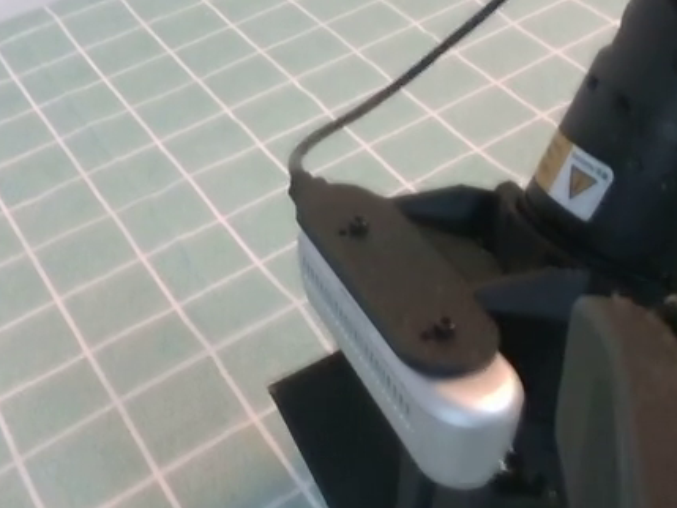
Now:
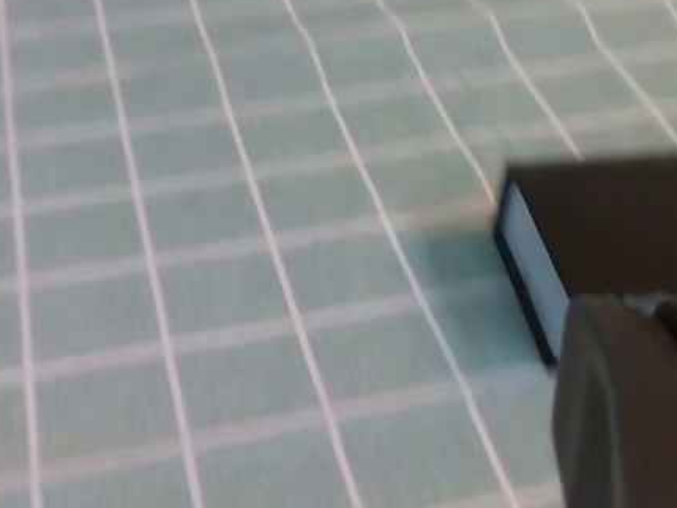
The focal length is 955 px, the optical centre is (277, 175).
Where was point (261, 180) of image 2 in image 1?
out of view
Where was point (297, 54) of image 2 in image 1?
[112, 423]
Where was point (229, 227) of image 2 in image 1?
out of view
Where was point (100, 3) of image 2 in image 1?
out of view
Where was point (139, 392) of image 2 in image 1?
out of view
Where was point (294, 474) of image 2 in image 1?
out of view
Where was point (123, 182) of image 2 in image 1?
out of view
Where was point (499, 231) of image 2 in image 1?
out of view
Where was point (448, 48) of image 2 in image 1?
[265, 358]
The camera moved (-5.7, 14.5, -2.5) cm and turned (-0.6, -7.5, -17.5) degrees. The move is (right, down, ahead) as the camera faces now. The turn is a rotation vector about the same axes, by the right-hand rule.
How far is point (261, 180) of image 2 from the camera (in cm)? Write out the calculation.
In image 1: out of view, so can't triangulate
Estimated depth ≈ 39.6 cm
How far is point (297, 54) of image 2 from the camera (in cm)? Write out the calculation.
In image 1: (112, 423)
Lens distortion: small
Corrected for the turn = (112, 423) rotated by (0.6, 7.5, 17.5) degrees = (173, 367)
Disparity in y = 367 − 54 = 313 px
Pixels from centre = 367 − 175 = 192 px
Depth = (focal length × move down − pixels from centre × move ahead) / disparity = (955 × 14.5 − 192 × (-2.5)) / 313 = (13847.5 − (-480)) / 313 = 14327.5 / 313 = 45.8 cm
